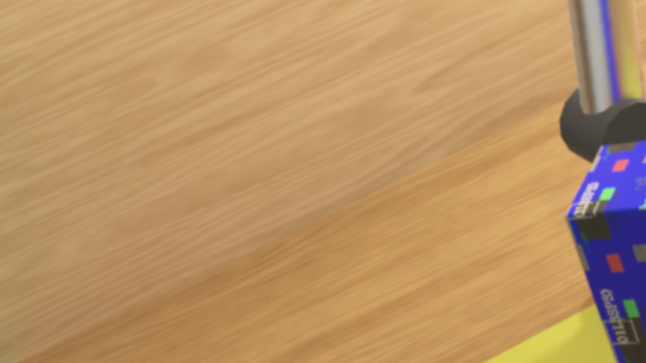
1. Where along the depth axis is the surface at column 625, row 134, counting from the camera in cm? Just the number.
92.7
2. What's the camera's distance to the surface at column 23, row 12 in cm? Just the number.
116.1
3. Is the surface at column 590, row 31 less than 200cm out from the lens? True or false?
true
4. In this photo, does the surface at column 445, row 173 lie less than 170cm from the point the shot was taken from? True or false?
true
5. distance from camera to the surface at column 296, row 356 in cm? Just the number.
109.0
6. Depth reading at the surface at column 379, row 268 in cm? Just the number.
116.2
